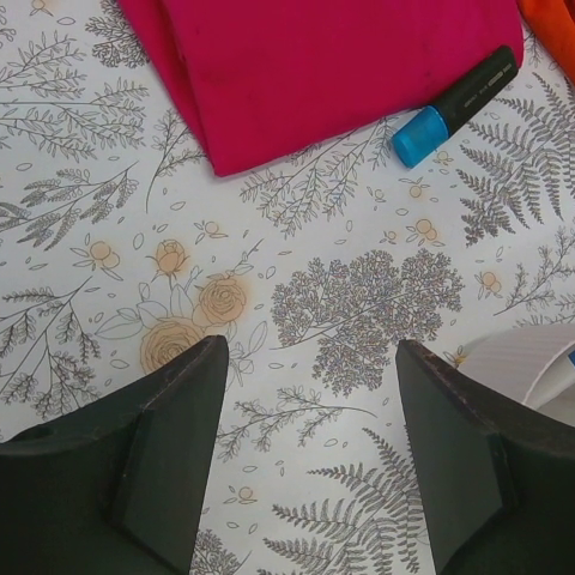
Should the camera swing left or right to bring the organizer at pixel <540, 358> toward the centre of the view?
right

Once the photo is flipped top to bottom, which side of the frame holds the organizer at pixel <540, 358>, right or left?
right

